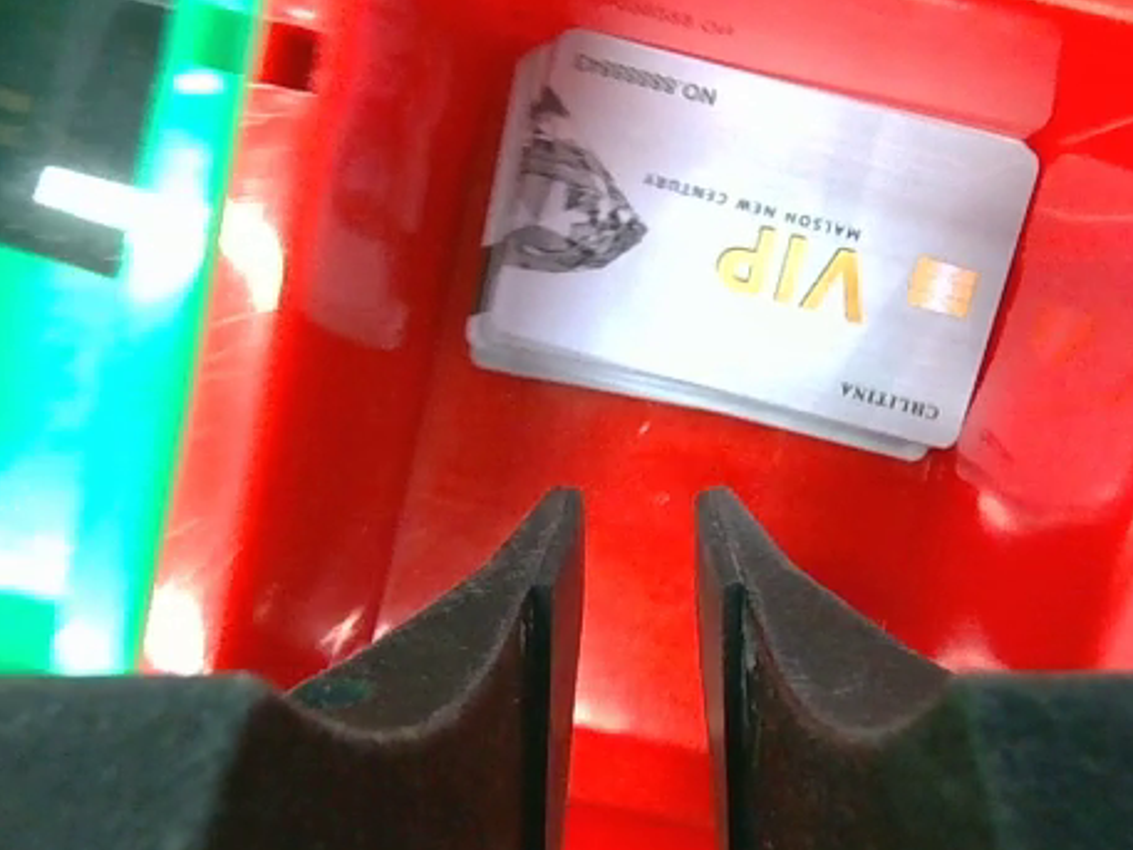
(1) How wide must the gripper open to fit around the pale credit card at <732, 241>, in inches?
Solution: 2.3
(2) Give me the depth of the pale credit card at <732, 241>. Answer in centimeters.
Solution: 17.2
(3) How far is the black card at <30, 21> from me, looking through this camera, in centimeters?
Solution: 17.9
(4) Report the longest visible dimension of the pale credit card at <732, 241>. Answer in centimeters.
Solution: 9.1
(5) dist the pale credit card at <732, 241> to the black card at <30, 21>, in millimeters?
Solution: 137
